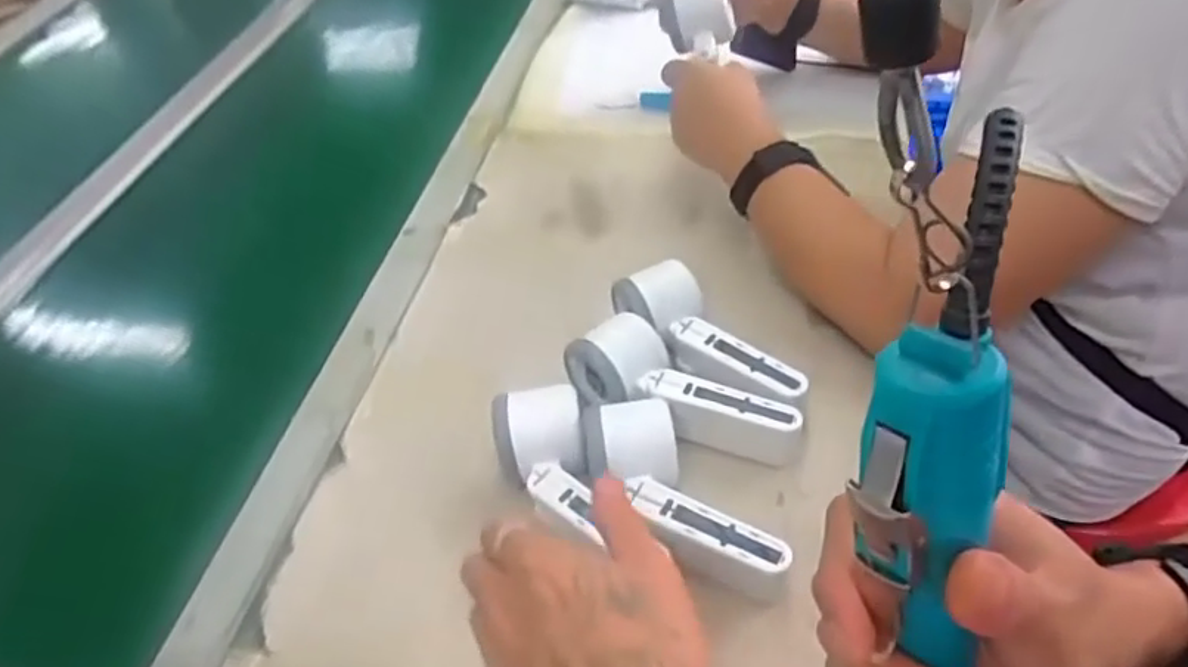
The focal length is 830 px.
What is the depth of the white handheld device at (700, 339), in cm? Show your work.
Opposite edges: (647, 267), (798, 407)
True span ~ 14.4 cm
Span in the image = sqrt((798 - 647)**2 + (407 - 267)**2) = 206 px
Depth = focal length * true span / span in the image = 830 * 14.4 / 206 = 58.0 cm
